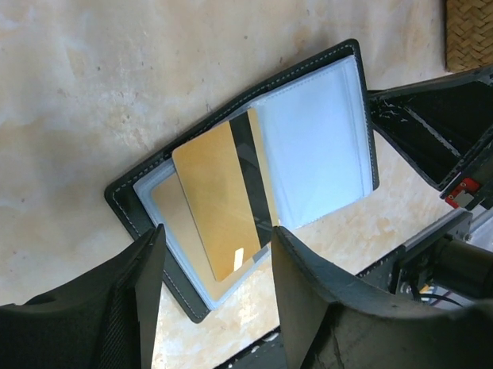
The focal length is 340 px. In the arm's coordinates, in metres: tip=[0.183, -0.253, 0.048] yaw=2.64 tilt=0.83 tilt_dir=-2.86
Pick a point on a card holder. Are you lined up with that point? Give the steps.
Card holder: at (121, 197)
Spot straight below the gripper: (181, 214)
Error right in the picture ≈ -0.030 m
Error up in the picture ≈ 0.015 m
Picture right, in the arm's axes = (cos(yaw), sin(yaw)) = (cos(2.64), sin(2.64)) = (-0.877, 0.481)
Picture up, in the arm's axes = (-sin(yaw), cos(yaw)) = (-0.481, -0.877)
Move = error right × picture right + error up × picture up = -0.030 × (-0.877, 0.481) + 0.015 × (-0.481, -0.877) = (0.019, -0.028) m
Goal = tip + move = (0.183, -0.253) + (0.019, -0.028) = (0.202, -0.281) m
Length of the move = √(0.019² + (-0.028)²) = 0.034 m
Lined up (within 0.02 m)? 0.034 ≥ 0.02, so no
